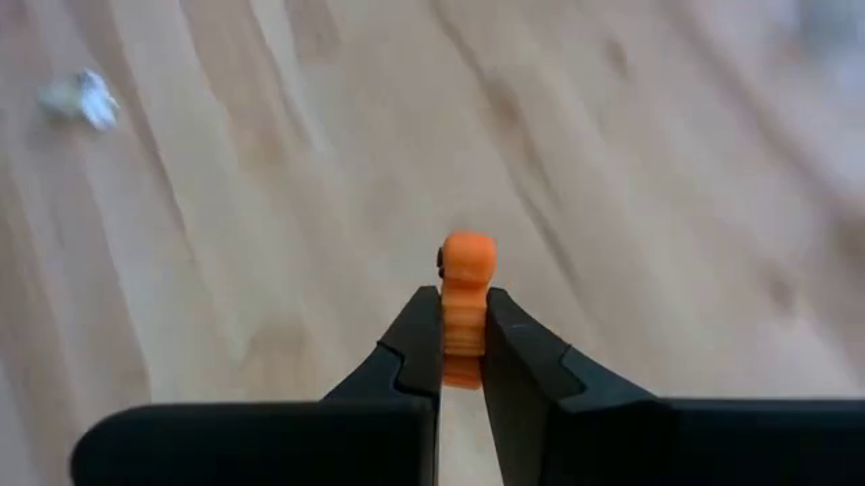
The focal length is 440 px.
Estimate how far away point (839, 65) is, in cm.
22.0
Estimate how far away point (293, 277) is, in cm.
23.5
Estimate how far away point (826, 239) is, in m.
0.206
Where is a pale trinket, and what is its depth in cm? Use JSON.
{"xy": [81, 95], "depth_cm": 26.7}
